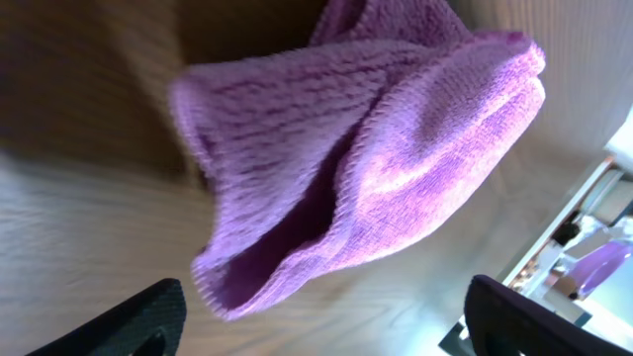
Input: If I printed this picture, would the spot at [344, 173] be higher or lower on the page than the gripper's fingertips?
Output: The spot at [344, 173] is higher in the picture.
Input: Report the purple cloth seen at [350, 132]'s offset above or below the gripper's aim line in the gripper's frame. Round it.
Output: Go 4 cm up.
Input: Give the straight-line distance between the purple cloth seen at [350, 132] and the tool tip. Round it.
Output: 5 cm, roughly.
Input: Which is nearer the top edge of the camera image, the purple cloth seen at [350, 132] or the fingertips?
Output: The purple cloth seen at [350, 132] is closer to the top edge than the fingertips.
